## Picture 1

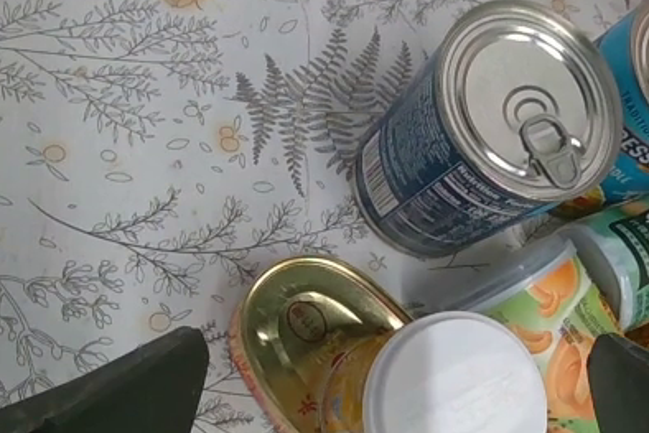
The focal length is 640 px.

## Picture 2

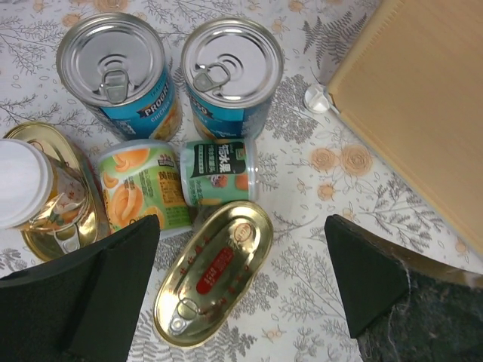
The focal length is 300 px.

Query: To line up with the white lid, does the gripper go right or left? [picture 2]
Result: left
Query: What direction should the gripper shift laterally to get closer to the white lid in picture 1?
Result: right
